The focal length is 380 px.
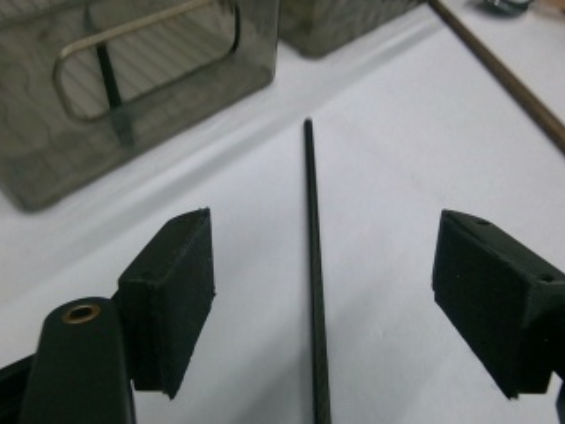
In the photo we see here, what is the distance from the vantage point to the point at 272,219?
0.17 meters

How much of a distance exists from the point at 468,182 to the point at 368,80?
91mm

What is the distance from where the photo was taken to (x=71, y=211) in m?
0.17

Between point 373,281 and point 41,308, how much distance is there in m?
0.13

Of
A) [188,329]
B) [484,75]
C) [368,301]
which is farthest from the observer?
[484,75]

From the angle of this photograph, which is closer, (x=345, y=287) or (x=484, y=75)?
(x=345, y=287)

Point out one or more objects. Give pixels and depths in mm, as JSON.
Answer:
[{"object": "black chopstick", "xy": [313, 265], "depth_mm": 159}]

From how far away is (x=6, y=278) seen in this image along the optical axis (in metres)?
0.15

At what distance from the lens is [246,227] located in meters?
0.17

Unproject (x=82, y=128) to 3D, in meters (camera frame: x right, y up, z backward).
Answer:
(-0.080, 0.033, -0.153)

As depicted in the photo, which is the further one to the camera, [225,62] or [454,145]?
[454,145]

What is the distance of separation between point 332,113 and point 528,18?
219mm

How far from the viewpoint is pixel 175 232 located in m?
0.09

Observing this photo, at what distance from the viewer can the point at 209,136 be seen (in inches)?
7.82

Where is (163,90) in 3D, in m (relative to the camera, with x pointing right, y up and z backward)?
(-0.053, 0.054, -0.171)

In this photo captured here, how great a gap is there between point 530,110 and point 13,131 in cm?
26.8

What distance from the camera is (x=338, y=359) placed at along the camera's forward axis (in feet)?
0.46

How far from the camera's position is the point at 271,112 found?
21.3cm
